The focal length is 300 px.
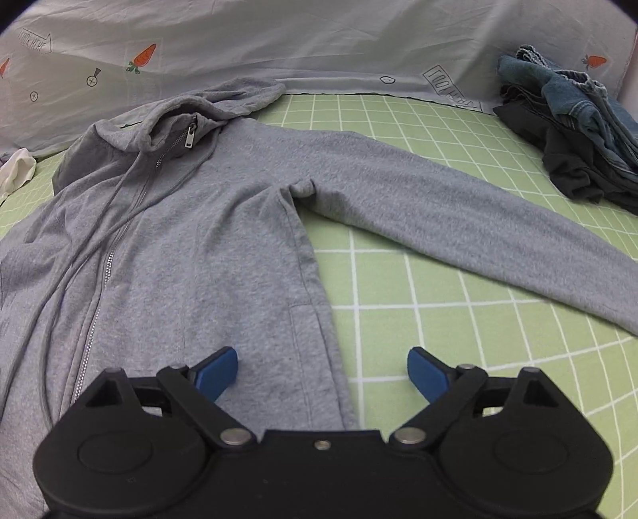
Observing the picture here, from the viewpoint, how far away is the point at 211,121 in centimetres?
29.8

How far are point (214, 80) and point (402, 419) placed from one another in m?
0.573

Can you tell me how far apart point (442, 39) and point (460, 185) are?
33.3cm

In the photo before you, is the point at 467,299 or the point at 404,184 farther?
the point at 404,184

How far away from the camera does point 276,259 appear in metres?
0.188

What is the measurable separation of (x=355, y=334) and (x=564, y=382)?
0.149m

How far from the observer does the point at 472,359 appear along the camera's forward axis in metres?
0.157

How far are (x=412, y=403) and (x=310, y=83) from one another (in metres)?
0.494

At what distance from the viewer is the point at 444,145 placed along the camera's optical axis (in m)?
0.315

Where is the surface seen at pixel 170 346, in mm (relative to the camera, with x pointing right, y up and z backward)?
(-92, -41, -156)

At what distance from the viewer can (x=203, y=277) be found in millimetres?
180

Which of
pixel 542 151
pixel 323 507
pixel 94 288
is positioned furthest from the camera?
pixel 542 151

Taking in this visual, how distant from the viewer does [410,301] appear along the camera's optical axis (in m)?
0.184

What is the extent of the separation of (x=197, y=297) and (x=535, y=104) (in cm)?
47.6

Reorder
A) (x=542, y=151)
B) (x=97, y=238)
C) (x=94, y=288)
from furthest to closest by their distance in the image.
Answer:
(x=542, y=151), (x=97, y=238), (x=94, y=288)

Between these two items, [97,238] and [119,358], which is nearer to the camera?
[119,358]

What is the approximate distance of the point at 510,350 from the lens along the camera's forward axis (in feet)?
0.520

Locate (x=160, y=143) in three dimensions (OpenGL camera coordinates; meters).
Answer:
(-0.169, 0.137, -0.247)

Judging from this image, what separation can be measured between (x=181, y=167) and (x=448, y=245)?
0.902 feet

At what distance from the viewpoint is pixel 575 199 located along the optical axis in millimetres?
261

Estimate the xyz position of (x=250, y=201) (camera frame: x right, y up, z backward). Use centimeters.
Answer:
(-5.8, 5.9, -22.0)

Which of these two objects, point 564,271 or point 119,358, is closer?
point 119,358

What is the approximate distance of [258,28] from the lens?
14.21 inches
